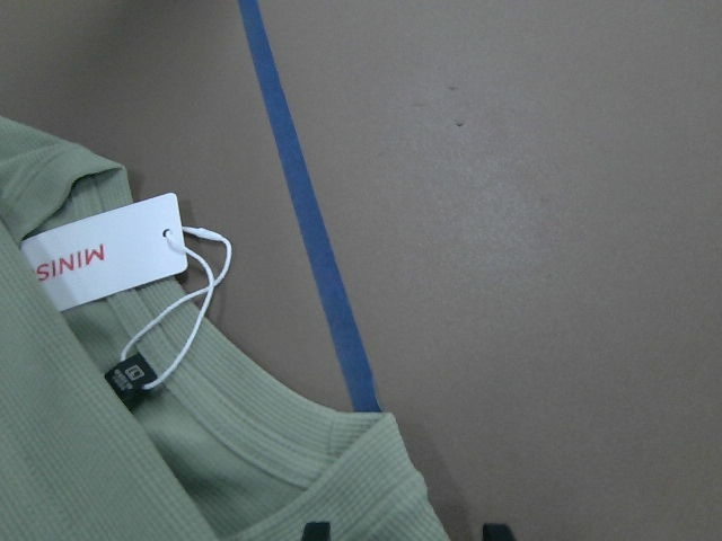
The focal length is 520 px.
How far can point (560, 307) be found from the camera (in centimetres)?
18.4

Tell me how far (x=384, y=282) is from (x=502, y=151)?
2.97 inches

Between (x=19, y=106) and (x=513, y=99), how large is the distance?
24.1 cm

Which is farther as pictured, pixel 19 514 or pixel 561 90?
pixel 561 90

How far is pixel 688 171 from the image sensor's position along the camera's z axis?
0.659 ft

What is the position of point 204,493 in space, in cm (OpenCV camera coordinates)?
(-5.2, 7.4, 17.2)

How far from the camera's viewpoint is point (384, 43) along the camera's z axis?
0.821 ft

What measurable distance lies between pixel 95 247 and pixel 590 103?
215 mm

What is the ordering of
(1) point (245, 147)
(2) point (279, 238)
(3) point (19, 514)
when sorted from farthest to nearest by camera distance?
(1) point (245, 147) → (2) point (279, 238) → (3) point (19, 514)

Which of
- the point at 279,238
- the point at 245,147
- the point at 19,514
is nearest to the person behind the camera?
the point at 19,514

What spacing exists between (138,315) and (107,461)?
5.5cm

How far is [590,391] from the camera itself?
17.0 centimetres

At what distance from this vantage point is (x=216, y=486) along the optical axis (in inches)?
6.74

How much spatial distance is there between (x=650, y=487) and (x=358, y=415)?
0.091 m

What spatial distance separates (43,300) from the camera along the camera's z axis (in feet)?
0.652

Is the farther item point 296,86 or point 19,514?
point 296,86

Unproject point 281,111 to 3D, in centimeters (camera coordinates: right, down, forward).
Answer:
(-3.7, -7.3, 23.9)

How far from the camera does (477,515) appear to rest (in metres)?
0.158

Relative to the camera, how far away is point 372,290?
194 millimetres

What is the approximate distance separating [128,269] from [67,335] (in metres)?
0.033

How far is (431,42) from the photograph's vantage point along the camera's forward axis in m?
0.247

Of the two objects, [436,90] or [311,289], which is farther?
[436,90]

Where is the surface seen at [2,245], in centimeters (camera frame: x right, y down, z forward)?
(-14.6, -1.0, 21.1)
